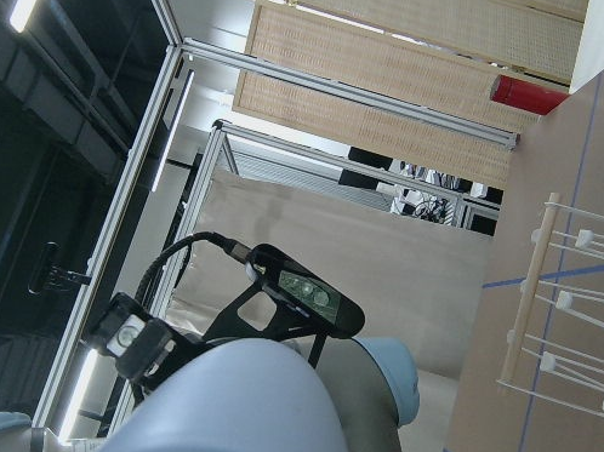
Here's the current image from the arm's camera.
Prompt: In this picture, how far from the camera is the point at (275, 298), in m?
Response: 0.383 metres.

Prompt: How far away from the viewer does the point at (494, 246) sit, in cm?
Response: 138.6 centimetres.

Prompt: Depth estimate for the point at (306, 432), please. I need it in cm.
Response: 12.4 centimetres.

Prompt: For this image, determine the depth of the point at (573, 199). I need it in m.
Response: 1.027 metres.

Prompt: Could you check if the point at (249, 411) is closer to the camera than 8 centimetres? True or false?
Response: False.

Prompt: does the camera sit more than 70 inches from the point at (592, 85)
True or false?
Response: False.

